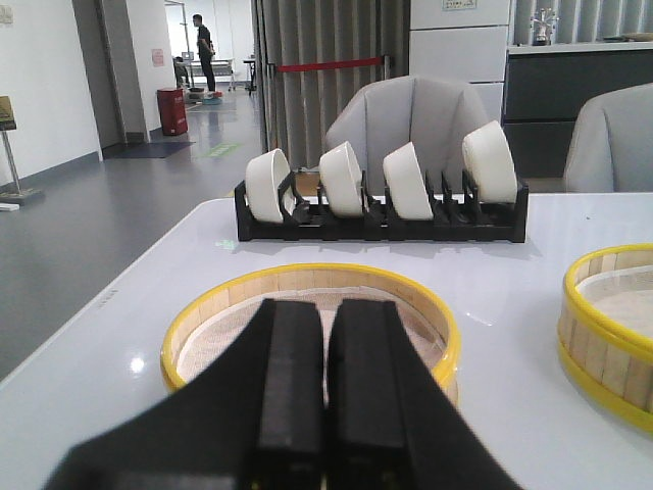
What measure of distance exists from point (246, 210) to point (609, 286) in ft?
1.519

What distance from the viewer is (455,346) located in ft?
1.150

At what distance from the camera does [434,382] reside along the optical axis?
0.087 m

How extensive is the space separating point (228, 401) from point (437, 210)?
68.4 centimetres

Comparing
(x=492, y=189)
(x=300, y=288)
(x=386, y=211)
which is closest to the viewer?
(x=300, y=288)

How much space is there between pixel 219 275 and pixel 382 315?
0.544m

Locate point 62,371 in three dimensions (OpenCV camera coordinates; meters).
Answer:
(-0.236, 0.132, 0.449)

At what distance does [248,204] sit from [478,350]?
39.6 centimetres

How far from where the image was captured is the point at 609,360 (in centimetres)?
36.6

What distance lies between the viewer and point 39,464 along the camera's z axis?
34.6 centimetres

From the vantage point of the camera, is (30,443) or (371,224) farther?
(371,224)

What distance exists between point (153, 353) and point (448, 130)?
1273mm

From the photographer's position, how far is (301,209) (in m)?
0.774

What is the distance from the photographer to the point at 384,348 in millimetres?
95

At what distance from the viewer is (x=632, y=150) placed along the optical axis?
100.3cm

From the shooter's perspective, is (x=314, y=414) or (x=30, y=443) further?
(x=30, y=443)

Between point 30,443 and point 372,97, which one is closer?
point 30,443

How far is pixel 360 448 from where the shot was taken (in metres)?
0.071

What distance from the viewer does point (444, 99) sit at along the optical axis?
5.137ft

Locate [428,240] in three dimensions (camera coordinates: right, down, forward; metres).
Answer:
(0.142, 0.025, 0.705)

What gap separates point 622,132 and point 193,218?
854 millimetres

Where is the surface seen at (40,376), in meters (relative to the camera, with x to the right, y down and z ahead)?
(-0.253, 0.135, 0.444)

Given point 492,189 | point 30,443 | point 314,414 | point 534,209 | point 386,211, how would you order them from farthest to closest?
point 534,209
point 386,211
point 492,189
point 30,443
point 314,414
